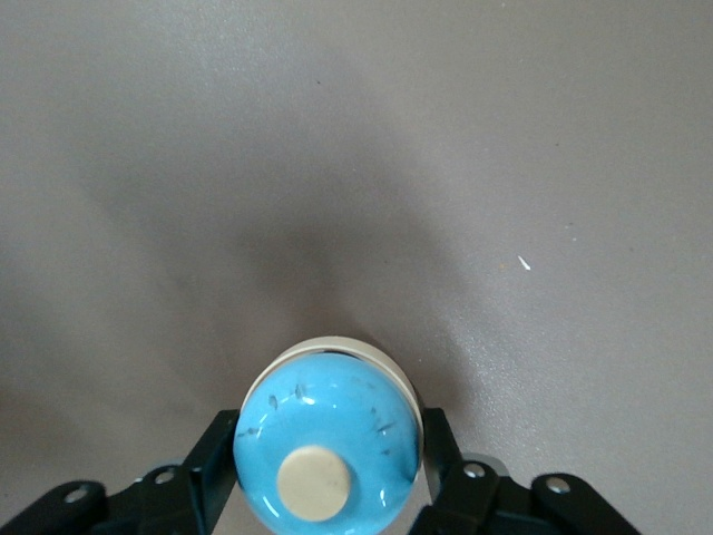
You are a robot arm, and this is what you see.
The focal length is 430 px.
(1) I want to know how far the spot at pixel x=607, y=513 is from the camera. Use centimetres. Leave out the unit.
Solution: 9.3
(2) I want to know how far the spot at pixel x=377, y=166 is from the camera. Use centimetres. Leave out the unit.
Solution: 16.2
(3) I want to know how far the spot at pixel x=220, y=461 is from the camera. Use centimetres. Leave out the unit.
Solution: 13.0
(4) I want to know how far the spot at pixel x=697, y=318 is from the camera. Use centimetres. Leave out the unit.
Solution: 15.9
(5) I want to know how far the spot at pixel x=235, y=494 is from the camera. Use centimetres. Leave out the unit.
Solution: 16.3
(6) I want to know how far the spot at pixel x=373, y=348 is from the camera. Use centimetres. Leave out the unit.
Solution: 15.7
